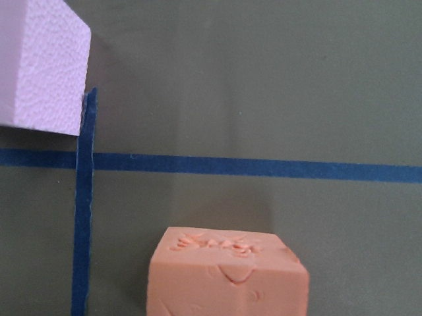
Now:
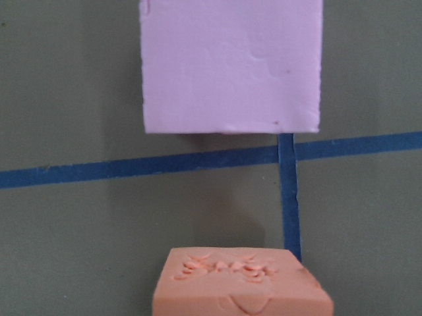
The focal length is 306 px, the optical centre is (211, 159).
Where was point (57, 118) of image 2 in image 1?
out of view
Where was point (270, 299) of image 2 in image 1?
moved
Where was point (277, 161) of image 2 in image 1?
[74, 167]
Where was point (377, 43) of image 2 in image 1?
[181, 69]
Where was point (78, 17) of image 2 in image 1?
out of view
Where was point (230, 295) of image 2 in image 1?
moved
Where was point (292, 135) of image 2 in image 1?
[92, 144]
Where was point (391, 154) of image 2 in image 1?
[188, 176]
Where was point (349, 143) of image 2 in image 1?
[146, 160]
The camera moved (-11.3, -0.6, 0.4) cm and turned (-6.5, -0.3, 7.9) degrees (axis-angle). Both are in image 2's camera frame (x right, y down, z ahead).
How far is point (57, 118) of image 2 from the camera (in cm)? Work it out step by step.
Same point in image 1: out of view, so can't triangulate
Estimated depth ≈ 16.4 cm
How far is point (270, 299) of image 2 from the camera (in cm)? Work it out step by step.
Same point in image 1: it moved, so can't triangulate
Estimated depth ≈ 10.5 cm
